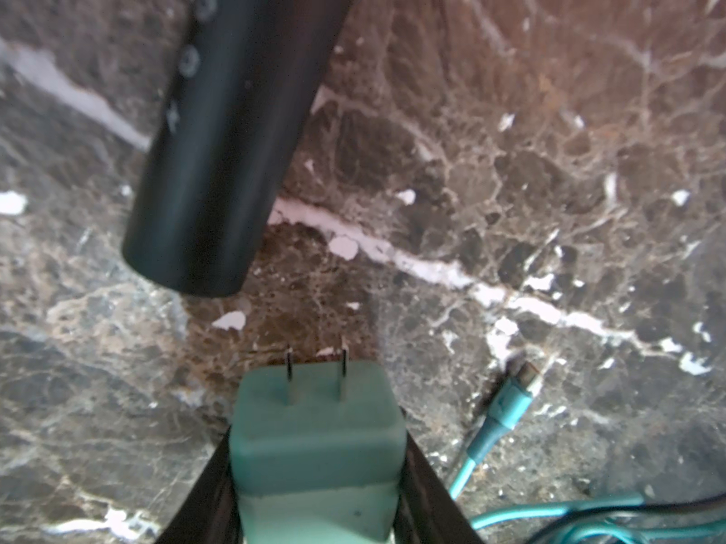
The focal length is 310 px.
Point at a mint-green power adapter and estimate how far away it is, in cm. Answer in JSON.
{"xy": [318, 435], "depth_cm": 7.0}
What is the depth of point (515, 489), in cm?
13.4
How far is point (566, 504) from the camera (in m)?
0.145
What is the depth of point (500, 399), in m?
0.107
